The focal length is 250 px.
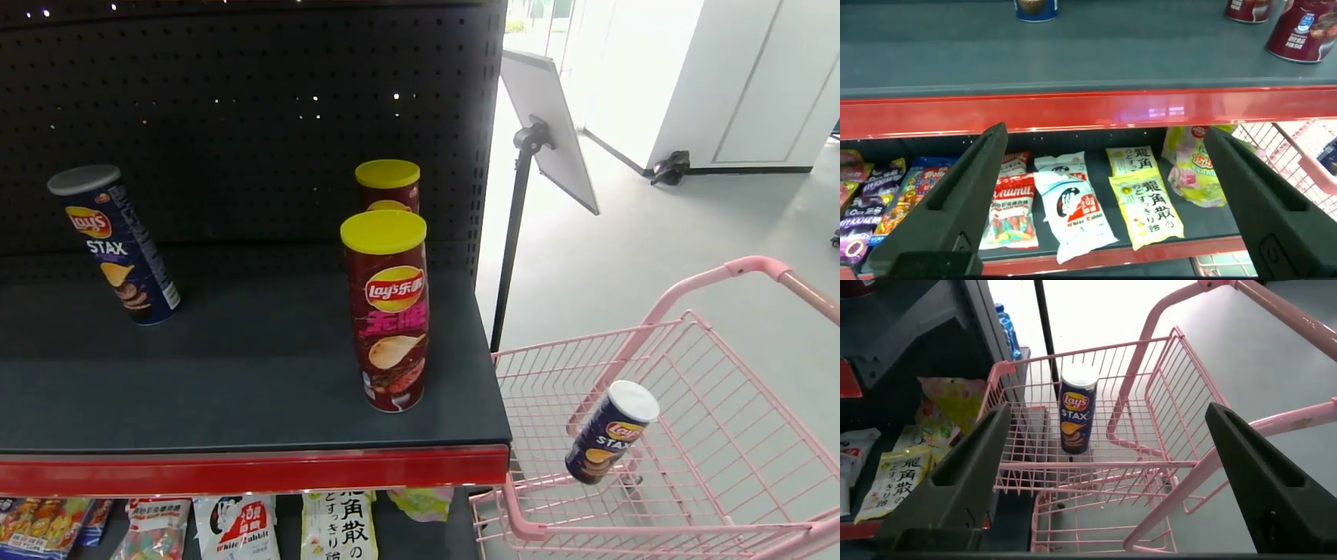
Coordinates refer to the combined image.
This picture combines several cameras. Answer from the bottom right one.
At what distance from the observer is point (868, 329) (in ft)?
0.941

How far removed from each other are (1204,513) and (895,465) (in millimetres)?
1011

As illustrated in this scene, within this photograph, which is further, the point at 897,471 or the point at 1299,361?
the point at 1299,361

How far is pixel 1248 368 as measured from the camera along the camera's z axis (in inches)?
64.89

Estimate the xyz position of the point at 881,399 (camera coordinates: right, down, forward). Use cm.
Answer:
(-50.5, -4.9, 61.3)

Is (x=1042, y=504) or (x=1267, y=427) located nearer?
(x=1267, y=427)

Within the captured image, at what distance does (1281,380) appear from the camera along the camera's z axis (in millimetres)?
1565

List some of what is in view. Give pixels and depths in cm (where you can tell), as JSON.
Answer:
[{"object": "pink wire cart", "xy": [1151, 381]}, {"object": "dark blue chip can", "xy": [1076, 408], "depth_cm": 42.4}]

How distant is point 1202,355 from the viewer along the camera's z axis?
177.1 centimetres

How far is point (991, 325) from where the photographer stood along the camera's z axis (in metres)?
0.552

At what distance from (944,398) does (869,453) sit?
27.9 centimetres

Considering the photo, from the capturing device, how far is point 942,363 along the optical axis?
54.6 cm

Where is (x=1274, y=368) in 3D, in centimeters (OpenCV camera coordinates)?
(122.2, -33.5, 164.3)

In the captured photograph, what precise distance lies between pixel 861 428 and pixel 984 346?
1.513 feet

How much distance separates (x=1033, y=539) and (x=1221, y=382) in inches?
55.17

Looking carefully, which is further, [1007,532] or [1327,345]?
[1007,532]

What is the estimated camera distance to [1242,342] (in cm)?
186.7

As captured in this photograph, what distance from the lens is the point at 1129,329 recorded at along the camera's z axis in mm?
2047
